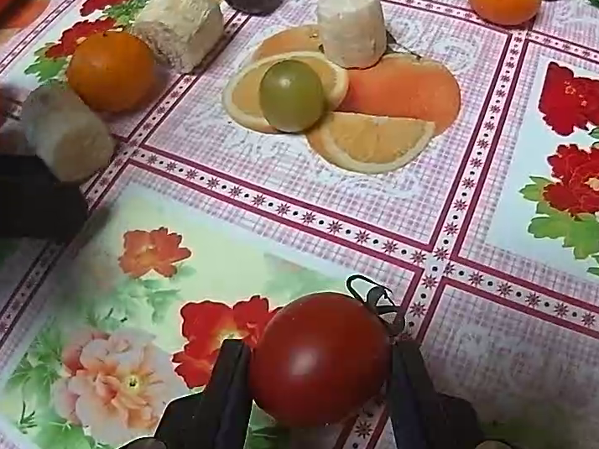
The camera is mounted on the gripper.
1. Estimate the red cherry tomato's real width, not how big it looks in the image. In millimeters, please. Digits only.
30
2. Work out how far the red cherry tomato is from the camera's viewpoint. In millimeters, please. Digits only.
103
